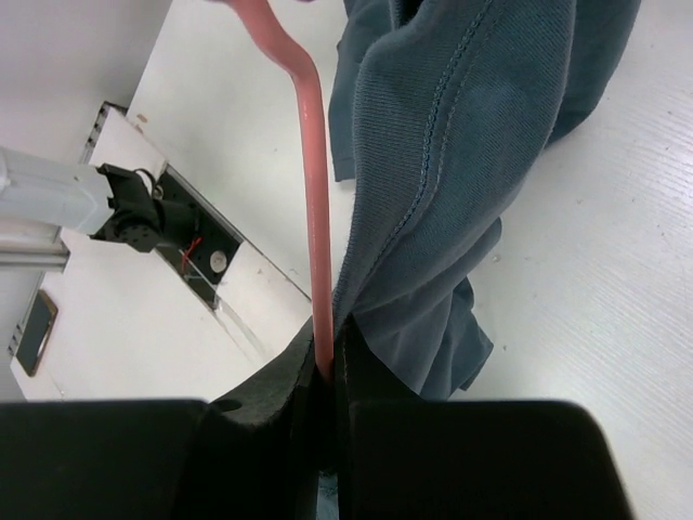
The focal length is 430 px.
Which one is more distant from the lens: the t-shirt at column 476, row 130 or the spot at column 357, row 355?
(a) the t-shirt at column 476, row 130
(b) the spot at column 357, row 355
(a)
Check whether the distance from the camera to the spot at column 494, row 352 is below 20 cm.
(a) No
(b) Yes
(a)
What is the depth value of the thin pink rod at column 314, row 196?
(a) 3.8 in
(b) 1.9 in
(a)
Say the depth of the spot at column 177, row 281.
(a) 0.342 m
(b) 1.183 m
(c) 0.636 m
(c)
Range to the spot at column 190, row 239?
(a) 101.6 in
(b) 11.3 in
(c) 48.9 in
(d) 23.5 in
(d)
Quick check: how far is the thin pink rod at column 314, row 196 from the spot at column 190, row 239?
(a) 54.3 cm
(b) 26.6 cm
(a)
